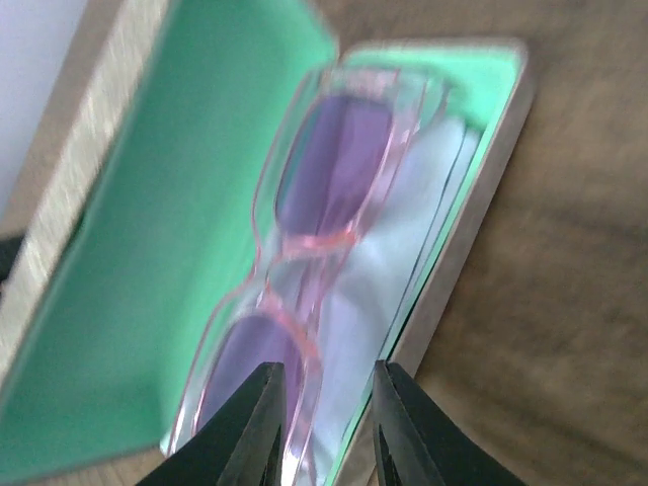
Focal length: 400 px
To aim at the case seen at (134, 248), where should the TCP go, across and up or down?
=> left: 5.9 centimetres; up: 2.0 centimetres
